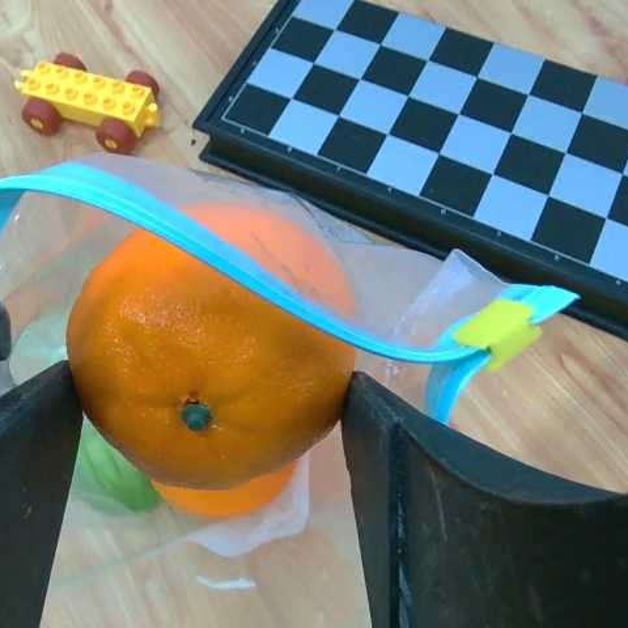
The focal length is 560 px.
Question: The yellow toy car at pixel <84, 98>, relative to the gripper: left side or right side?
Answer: left

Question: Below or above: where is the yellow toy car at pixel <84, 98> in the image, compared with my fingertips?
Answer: above

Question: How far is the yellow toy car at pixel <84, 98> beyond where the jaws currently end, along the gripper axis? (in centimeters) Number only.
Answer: 29.9

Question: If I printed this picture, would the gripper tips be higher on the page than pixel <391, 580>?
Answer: yes

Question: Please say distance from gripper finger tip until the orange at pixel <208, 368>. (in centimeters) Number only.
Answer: 3.2

